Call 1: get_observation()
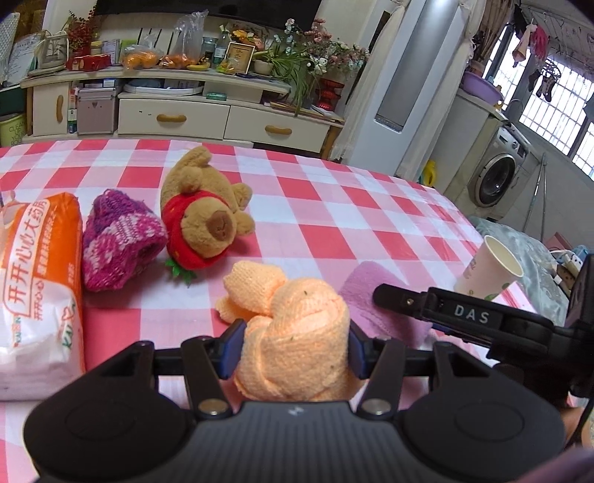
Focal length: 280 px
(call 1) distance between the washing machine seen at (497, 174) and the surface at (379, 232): 172.4 cm
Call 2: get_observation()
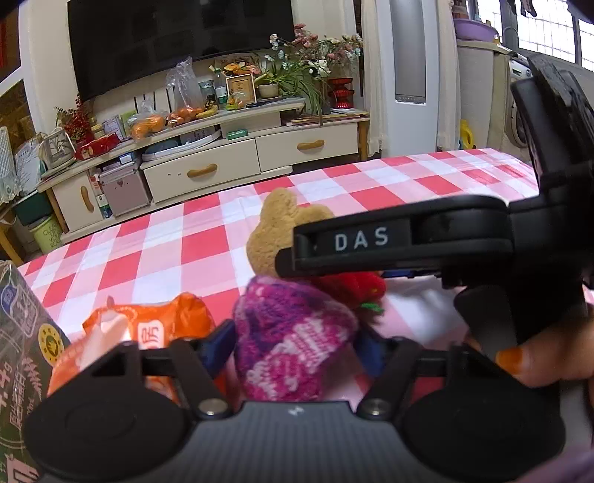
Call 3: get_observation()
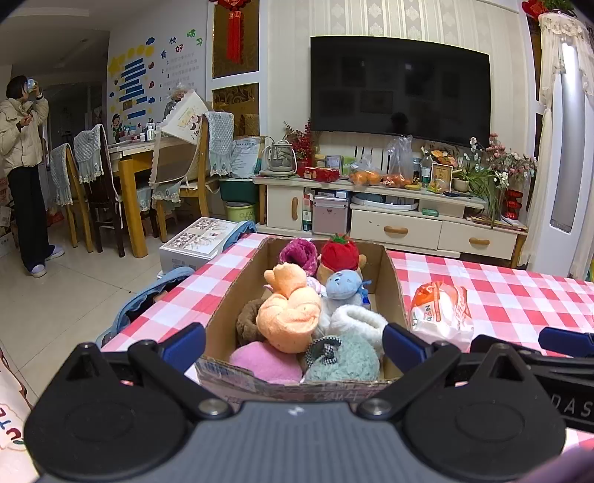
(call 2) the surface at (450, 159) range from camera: 40.9 cm
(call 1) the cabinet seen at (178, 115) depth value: 99.0 cm
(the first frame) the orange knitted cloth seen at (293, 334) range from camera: 10.5 cm
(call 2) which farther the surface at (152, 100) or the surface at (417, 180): the surface at (152, 100)
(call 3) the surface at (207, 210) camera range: 158.4 cm
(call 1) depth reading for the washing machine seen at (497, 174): 141.8 cm
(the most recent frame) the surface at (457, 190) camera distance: 133.5 cm
